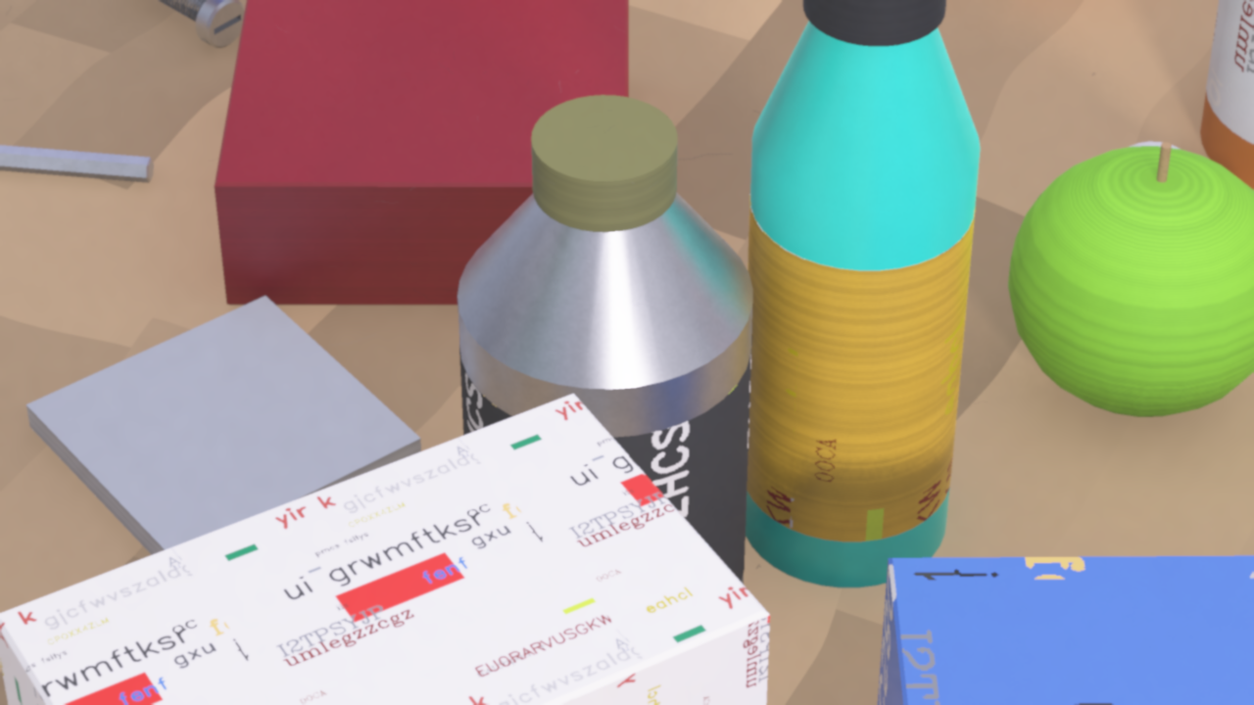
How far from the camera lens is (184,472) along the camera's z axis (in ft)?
2.453

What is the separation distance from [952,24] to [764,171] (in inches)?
10.05

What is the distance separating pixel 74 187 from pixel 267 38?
0.069 metres

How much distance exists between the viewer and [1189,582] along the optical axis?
0.640 meters

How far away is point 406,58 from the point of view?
0.824 m

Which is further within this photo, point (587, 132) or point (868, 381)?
point (868, 381)

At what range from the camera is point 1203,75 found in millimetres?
888

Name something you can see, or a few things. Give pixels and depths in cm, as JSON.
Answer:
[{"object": "tile", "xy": [218, 427], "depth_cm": 76.0}]

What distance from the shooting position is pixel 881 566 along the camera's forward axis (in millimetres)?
725

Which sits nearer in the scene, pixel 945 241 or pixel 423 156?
pixel 945 241

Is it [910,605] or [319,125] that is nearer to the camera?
[910,605]

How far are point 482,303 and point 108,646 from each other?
0.177 meters

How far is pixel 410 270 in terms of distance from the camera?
31.49 inches

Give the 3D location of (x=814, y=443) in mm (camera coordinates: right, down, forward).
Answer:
(42, 20, 701)

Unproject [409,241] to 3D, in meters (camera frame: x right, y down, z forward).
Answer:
(-0.056, -0.028, 0.794)

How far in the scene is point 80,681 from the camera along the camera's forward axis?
1.597 ft

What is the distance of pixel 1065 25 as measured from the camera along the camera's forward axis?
907 mm

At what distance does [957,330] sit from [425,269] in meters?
0.165
